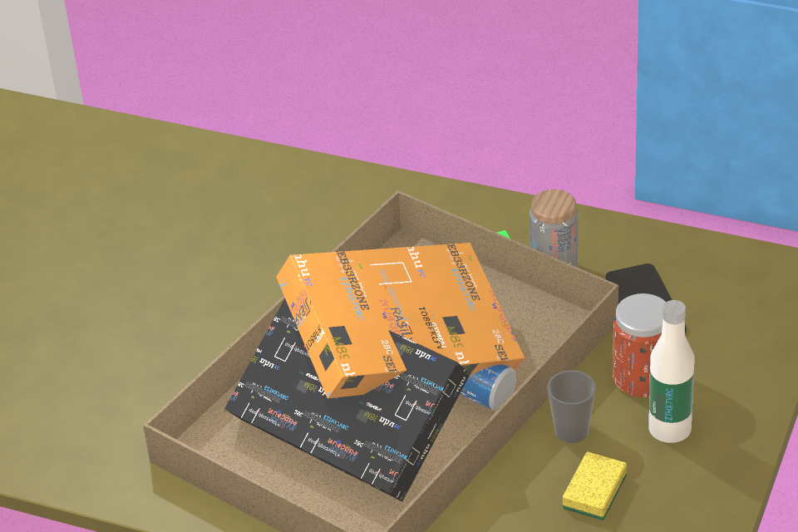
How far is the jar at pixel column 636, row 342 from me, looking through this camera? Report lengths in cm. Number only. 321
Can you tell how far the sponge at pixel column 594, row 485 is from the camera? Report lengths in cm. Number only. 313
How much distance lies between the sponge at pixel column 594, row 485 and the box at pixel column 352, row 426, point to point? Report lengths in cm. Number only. 34
